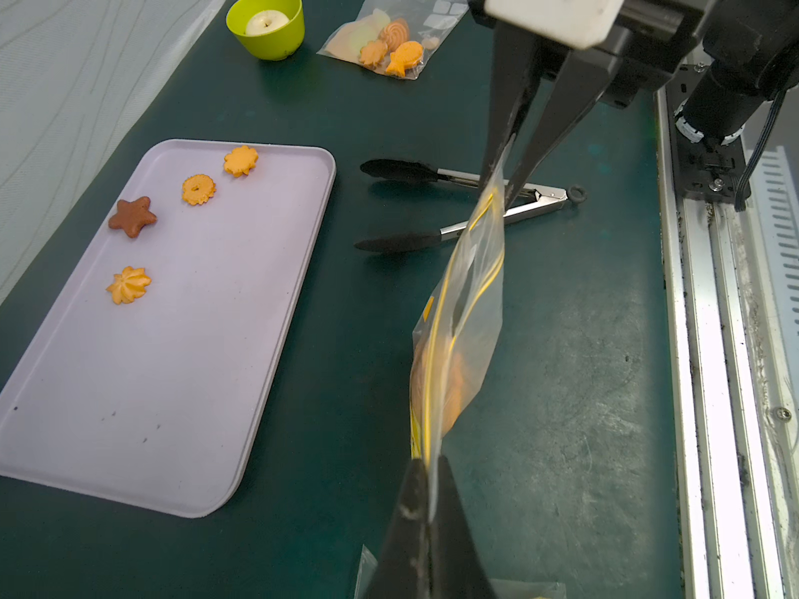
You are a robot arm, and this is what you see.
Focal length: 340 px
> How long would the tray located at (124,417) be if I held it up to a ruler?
390 mm
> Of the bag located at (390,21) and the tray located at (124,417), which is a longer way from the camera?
the bag
